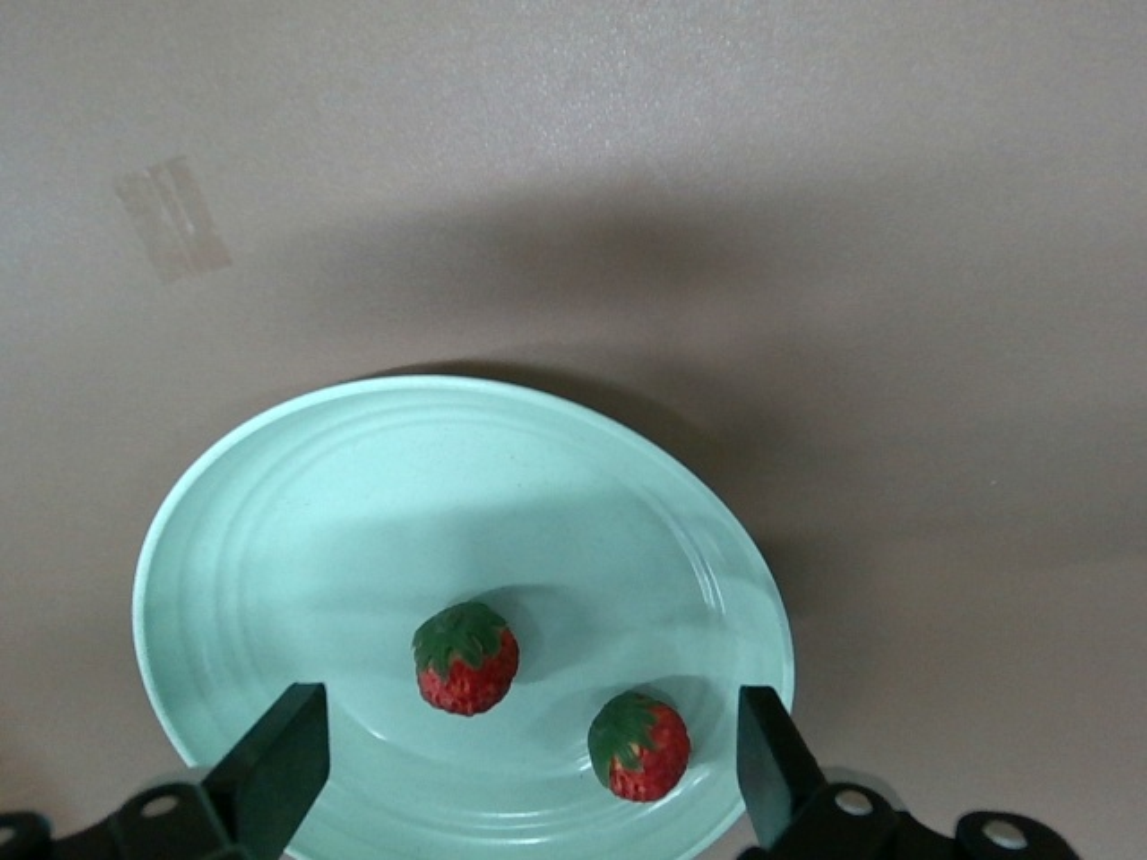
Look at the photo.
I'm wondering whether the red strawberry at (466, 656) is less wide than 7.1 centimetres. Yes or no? Yes
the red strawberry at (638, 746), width 3.2 centimetres
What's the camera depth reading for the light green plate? 21.8 centimetres
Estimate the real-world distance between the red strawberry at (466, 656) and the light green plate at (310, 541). 6.3 centimetres
